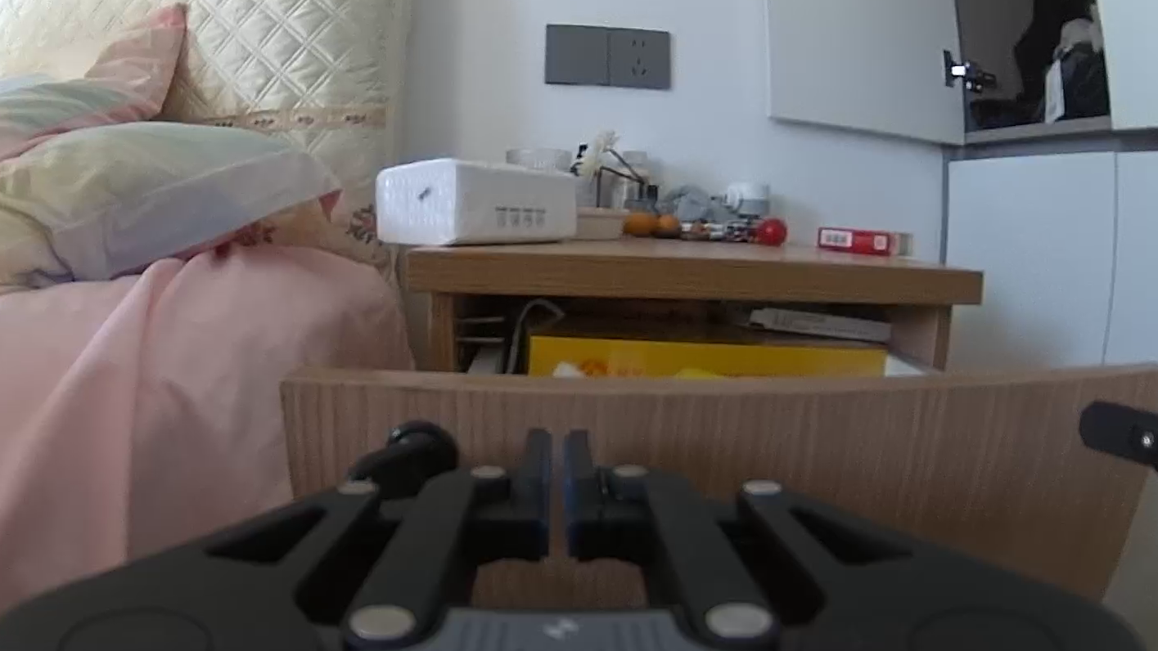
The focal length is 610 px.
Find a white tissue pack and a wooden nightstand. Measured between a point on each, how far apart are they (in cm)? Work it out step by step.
White tissue pack: pixel (445, 199), depth ≈ 38.8 cm
Wooden nightstand: pixel (918, 295), depth ≈ 36.1 cm
Gap in the image plane ≈ 32.4 cm
Depth gap = 38.8 − 36.1 = 2.7 cm
Total distance = √(gap in the image plane² + depth gap²) = √(32.4² + 2.7²) = 32.5 cm
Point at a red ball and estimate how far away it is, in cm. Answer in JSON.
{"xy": [768, 226], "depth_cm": 59.1}
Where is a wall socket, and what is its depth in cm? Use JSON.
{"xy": [591, 56], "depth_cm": 76.8}
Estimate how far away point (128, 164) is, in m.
0.321
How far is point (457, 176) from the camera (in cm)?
38.3
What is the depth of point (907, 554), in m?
0.069
